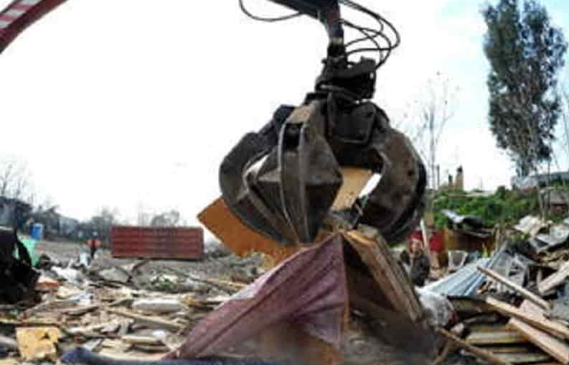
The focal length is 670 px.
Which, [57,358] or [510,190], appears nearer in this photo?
[57,358]

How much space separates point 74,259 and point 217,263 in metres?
4.40

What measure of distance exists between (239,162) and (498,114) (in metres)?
30.2

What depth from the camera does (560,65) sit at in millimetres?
32220

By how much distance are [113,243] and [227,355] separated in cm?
1667

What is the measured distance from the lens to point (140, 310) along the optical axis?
24.9 feet

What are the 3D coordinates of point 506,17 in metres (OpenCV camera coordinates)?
(10.57, -7.87, 33.08)

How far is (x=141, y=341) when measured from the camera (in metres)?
6.28

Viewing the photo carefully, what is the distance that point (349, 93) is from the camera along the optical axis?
4.33 m

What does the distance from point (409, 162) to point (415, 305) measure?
1.64 m

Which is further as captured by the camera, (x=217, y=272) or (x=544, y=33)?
(x=544, y=33)

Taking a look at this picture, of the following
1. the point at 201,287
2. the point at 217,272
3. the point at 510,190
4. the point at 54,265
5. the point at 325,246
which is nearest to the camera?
the point at 325,246

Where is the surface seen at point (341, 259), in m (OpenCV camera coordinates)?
(0.40, 0.54, 4.74)

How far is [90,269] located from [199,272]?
308 cm

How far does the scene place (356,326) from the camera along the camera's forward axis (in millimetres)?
5613

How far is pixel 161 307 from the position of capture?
750 centimetres

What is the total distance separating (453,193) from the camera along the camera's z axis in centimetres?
2794

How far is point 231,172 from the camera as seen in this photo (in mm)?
4372

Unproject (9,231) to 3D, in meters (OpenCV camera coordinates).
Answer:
(-3.81, 0.68, 9.02)

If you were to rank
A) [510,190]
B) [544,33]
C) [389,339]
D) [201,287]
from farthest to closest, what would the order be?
[544,33] > [510,190] > [201,287] > [389,339]

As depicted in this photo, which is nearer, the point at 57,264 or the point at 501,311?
the point at 501,311

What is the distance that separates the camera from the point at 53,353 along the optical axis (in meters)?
5.93

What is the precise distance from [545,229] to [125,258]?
1203 cm
